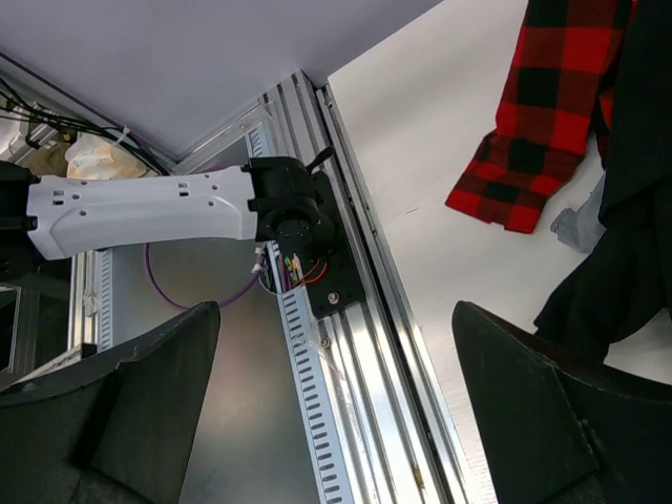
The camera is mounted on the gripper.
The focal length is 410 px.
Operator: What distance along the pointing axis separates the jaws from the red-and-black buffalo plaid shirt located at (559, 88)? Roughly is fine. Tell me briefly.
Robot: Close to 12 inches.
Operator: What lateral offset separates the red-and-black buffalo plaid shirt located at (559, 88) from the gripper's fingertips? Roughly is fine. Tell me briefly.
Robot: Probably 9 inches right.
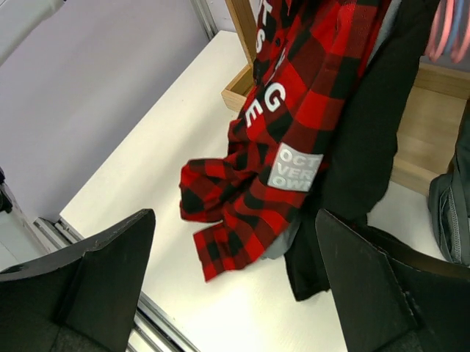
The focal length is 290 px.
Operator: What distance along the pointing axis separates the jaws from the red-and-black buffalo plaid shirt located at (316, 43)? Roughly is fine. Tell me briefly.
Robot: Close to 8 inches.
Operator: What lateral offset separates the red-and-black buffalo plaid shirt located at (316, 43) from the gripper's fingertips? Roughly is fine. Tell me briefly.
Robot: Probably 3 inches right.
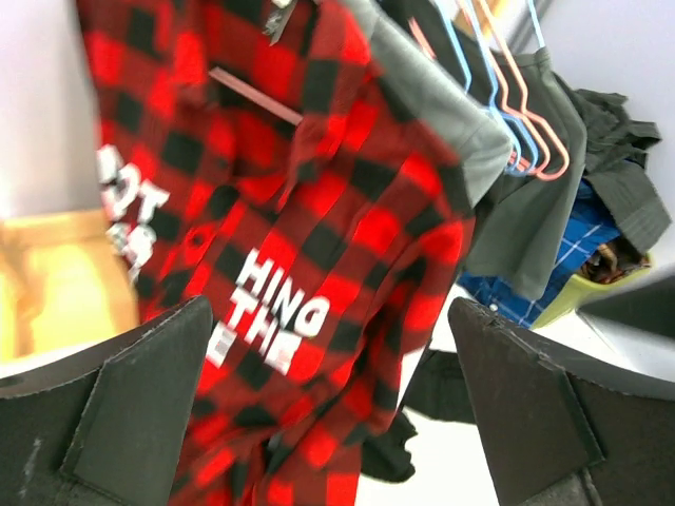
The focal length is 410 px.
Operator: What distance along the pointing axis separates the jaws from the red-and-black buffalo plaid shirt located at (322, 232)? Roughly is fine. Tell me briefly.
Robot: Close to 7 inches.
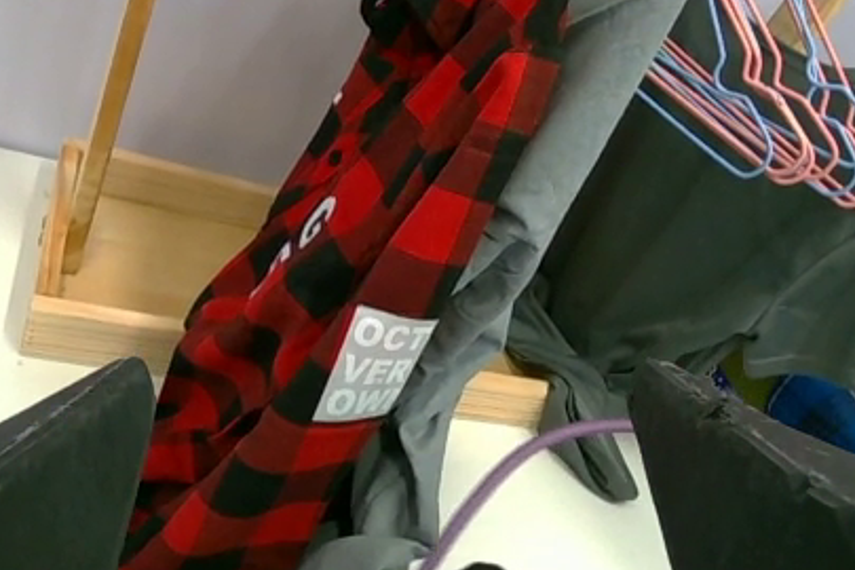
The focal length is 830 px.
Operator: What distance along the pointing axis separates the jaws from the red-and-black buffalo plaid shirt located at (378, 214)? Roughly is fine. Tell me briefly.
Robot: Close to 9 inches.
